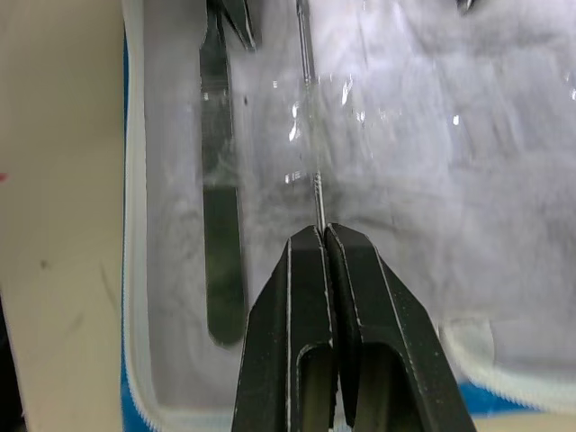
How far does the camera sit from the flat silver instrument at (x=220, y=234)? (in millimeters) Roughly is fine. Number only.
105
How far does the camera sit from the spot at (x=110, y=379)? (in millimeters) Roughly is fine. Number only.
102
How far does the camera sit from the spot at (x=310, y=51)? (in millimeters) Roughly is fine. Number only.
115
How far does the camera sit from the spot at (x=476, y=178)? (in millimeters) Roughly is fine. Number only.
103
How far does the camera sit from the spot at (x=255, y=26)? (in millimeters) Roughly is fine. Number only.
118
